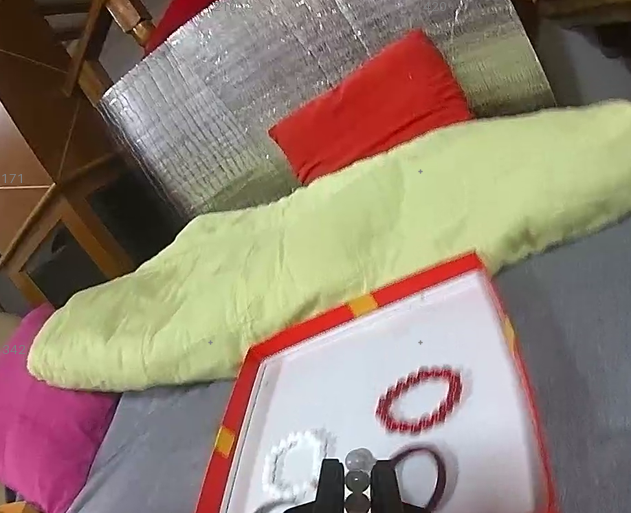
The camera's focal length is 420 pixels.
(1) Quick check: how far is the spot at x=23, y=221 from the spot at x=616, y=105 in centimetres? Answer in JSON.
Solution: {"result_cm": 126.2}
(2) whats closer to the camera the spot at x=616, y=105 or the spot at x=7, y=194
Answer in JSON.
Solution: {"result": "spot at x=616, y=105"}
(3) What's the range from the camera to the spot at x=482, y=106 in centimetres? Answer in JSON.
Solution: {"result_cm": 84.8}
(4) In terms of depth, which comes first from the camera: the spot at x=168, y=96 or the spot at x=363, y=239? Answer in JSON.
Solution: {"result": "spot at x=363, y=239"}
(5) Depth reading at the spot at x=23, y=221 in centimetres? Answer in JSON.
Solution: {"result_cm": 96.7}
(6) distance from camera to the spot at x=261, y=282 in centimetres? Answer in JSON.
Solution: {"result_cm": 47.3}
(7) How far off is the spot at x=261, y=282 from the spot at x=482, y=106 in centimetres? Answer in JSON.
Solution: {"result_cm": 67.4}
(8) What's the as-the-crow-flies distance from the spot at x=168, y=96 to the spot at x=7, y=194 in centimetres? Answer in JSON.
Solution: {"result_cm": 51.4}
